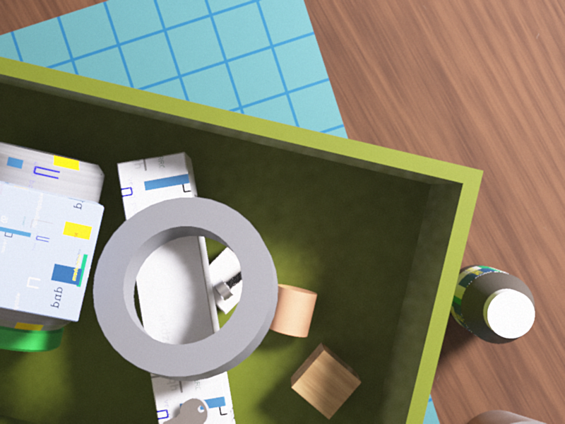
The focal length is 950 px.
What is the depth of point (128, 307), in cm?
60.1
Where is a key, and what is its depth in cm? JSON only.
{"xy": [191, 413], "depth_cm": 61.8}
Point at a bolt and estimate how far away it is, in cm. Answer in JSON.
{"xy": [227, 286], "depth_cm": 65.7}
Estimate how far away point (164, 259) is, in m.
0.633
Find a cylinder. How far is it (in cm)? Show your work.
Position in the image: (293, 311)
Edge pixels: (287, 333), (297, 288)
Size in the image = √((297 - 287)² + (333 - 288)²) = 46 px
Actual size ≈ 3.3 cm
Distance from the camera = focal length · actual size / size in the image = 950 · 3.3 / 46 = 68.2 cm
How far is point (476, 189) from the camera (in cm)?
58.6
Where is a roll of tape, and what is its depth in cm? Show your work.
Position in the image: (129, 263)
Edge pixels: (145, 370), (227, 206)
Size in the image = √((227 - 145)² + (370 - 206)²) = 183 px
Actual size ≈ 11.4 cm
Distance from the camera = focal length · actual size / size in the image = 950 · 11.4 / 183 = 59.2 cm
